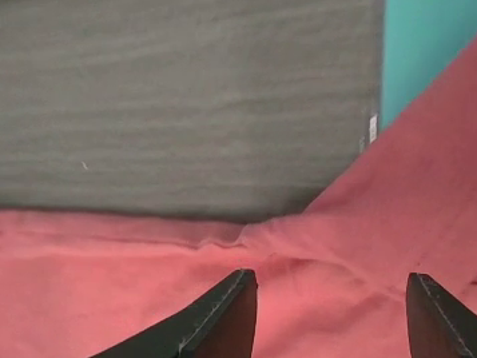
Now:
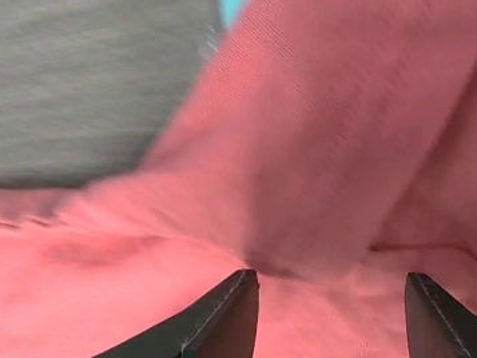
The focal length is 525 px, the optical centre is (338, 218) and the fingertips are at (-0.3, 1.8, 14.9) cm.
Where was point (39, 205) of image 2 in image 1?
[218, 232]
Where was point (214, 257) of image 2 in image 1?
[348, 281]
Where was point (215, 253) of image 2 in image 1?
[352, 277]
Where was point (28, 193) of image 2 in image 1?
[204, 223]
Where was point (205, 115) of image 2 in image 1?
[365, 176]
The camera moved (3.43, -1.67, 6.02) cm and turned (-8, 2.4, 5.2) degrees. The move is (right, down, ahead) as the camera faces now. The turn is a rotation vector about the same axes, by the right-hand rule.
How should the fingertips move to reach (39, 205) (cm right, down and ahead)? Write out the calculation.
Same point in image 1: (218, 232)
Lens distortion: small
Without the rotation = (218, 232) rotated by (8, -2.4, -5.2) degrees = (192, 170)
Disparity in x = 192 - 39 = 153 px
Pixels from centre = 192 - 338 = -146 px
Depth = (focal length * move right - pixels from centre * move ahead) / disparity = (525 * 3.43 - (-146) * 6.02) / 153 = (1800.75 - (-878.92)) / 153 = 2679.67 / 153 = 17.5 cm
Right of the camera = (x - centre x) * depth / focal length = (39 - 338) * 17.5 / 525 = -10.0 cm
Down from the camera = (y - centre y) * depth / focal length = (205 - 218) * 17.5 / 525 = -0.4 cm
Offset = (right, down, depth) - fingertips = (-10.0, -0.4, 17.5) - (-0.3, 1.8, 14.9) = (-9.7, -2.2, 2.6) cm
Between the fingers? no
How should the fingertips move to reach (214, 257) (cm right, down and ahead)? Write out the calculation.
Same point in image 1: (348, 281)
Lens distortion: small
Without the rotation = (348, 281) rotated by (8, -2.4, -5.2) degrees = (328, 207)
Disparity in x = 328 - 214 = 114 px
Pixels from centre = 328 - 338 = -10 px
Depth = (focal length * move right - pixels from centre * move ahead) / disparity = (525 * 3.43 - (-10) * 6.02) / 114 = (1800.75 - (-60.2)) / 114 = 1860.95 / 114 = 16.3 cm
Right of the camera = (x - centre x) * depth / focal length = (214 - 338) * 16.3 / 525 = -3.8 cm
Down from the camera = (y - centre y) * depth / focal length = (257 - 218) * 16.3 / 525 = 1.2 cm
Offset = (right, down, depth) - fingertips = (-3.8, 1.2, 16.3) - (-0.3, 1.8, 14.9) = (-3.5, -0.6, 1.4) cm
Between the fingers? maybe
